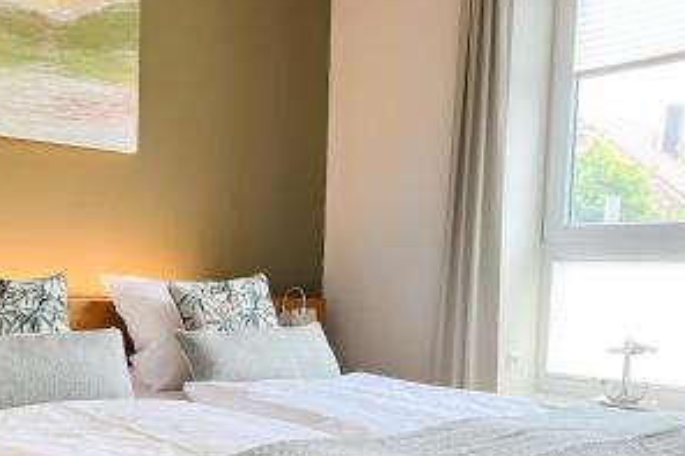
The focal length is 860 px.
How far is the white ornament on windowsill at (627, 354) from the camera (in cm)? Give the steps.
Edge pixels: (632, 337), (612, 406)
True span ~ 26.0 cm
Apparent span = sqrt((632 - 612)**2 + (406 - 337)**2) = 72 px
Distance = focal length * true span / apparent span = 860 * 26.0 / 72 = 310.6 cm
